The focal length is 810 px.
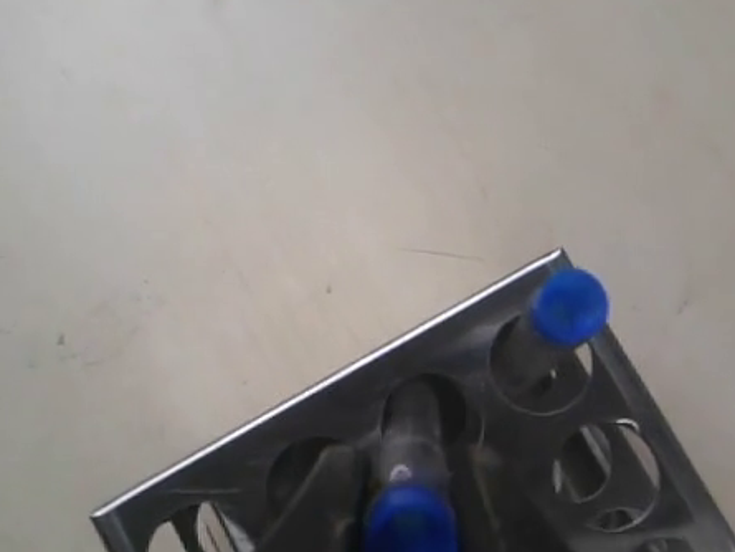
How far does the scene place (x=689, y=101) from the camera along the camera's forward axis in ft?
0.81

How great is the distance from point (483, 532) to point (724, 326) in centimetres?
17.5

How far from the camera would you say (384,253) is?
0.802 ft

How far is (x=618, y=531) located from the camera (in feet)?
0.51

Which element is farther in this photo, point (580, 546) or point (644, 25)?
point (644, 25)

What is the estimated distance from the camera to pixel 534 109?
24.8 centimetres

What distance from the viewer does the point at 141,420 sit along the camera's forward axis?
24.2 centimetres

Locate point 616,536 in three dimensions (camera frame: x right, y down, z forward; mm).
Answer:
(49, 51, 157)

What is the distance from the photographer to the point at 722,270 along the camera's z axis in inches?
9.43

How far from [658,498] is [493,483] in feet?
0.22

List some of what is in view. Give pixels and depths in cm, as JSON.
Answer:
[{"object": "blue-capped tube", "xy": [410, 536], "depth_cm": 10.6}]

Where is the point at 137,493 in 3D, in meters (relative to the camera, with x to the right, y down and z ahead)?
(-0.044, 0.041, 0.158)

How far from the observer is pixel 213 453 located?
0.16m

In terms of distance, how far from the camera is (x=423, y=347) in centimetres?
15.9

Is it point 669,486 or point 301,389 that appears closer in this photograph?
point 669,486

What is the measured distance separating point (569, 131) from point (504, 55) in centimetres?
3.1

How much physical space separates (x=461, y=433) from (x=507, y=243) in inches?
3.80

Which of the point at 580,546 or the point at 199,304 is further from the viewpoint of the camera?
the point at 199,304
